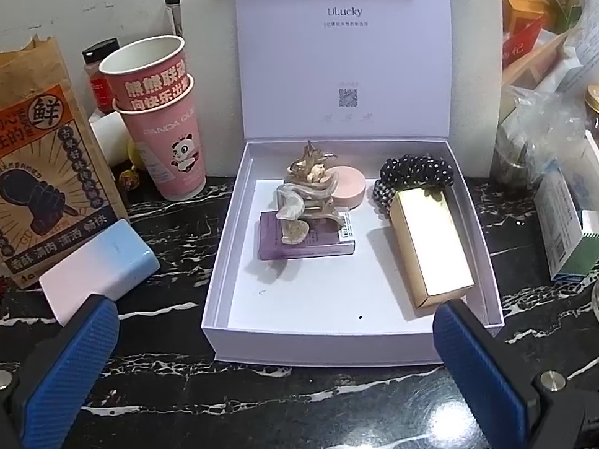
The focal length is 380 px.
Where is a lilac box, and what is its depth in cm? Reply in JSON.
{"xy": [343, 19], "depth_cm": 35.4}
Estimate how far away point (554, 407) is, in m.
0.053
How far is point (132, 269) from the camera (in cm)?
33.9
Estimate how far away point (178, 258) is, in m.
0.381
